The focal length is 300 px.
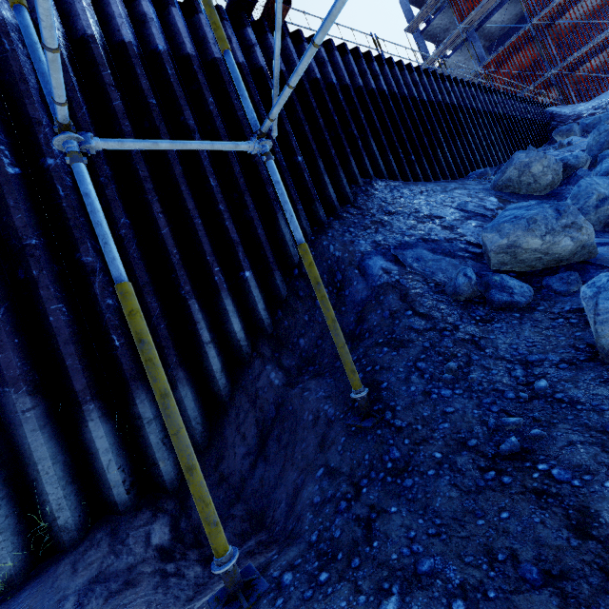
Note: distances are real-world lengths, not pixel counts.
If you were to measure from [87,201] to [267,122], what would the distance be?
5.24 feet

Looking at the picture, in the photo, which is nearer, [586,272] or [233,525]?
[233,525]

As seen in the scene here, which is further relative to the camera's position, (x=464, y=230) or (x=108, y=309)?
(x=464, y=230)

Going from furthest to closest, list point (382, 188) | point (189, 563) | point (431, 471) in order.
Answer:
1. point (382, 188)
2. point (189, 563)
3. point (431, 471)

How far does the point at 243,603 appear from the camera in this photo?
1.82 meters

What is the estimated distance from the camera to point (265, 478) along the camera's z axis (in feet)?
11.0

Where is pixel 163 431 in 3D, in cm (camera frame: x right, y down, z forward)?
(-178, 160, 384)

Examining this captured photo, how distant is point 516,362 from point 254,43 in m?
7.35

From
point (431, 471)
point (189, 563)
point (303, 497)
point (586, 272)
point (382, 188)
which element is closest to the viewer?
point (431, 471)

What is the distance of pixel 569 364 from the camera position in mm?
2379

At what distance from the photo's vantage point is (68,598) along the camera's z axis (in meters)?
2.53

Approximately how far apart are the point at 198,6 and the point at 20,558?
8.42 m

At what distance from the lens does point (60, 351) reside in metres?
3.45

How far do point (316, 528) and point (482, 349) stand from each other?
214 centimetres

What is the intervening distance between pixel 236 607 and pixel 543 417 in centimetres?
228

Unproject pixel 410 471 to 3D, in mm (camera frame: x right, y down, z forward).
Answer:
(743, 1170, 2133)

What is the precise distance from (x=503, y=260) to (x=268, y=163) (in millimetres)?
3161

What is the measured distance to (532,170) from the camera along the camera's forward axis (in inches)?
242

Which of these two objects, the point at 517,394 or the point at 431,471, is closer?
the point at 431,471

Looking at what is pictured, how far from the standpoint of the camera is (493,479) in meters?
1.80

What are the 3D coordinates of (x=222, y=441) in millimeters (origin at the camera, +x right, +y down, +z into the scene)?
(-1067, 1770, 3947)

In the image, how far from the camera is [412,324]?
358 centimetres

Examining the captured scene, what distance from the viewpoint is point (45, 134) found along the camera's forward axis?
3846mm
